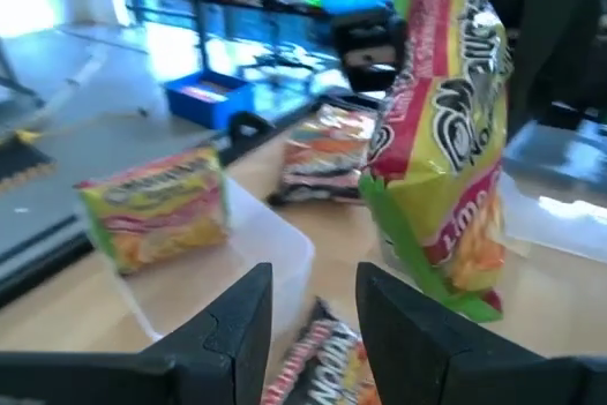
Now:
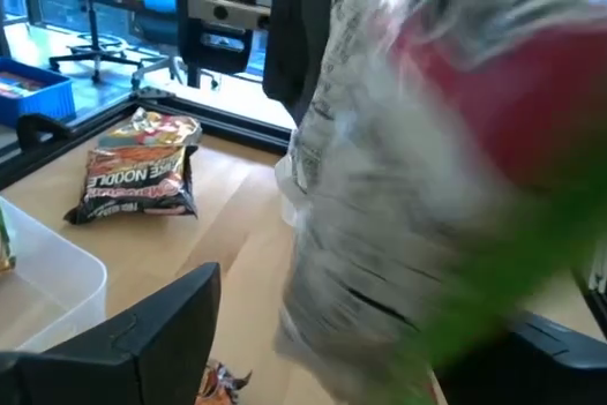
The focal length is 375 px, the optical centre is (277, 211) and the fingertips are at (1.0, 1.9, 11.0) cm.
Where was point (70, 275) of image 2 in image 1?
[275, 247]
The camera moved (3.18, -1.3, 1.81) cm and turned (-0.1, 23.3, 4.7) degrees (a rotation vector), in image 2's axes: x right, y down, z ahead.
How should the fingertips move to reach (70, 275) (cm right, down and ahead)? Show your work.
Same point in image 1: (275, 247)
Lens distortion: small
Without the rotation = (275, 247) rotated by (0.1, -23.3, -4.7) degrees = (117, 256)
Disparity in x = 117 - 70 = 47 px
Pixels from centre = 117 - 277 = -160 px
Depth = (focal length * move right - pixels from centre * move ahead) / disparity = (375 * 3.18 - (-160) * 1.81) / 47 = (1192.5 - (-289.6)) / 47 = 1482.1 / 47 = 31.5 cm
Right of the camera ≈ -17.6 cm
Down from the camera ≈ 5.4 cm
From the fingertips = (right, down, depth) - fingertips = (-17.6, 5.4, 31.5) - (1.0, 1.9, 11.0) = (-18.6, 3.5, 20.5) cm
Between the fingers? no
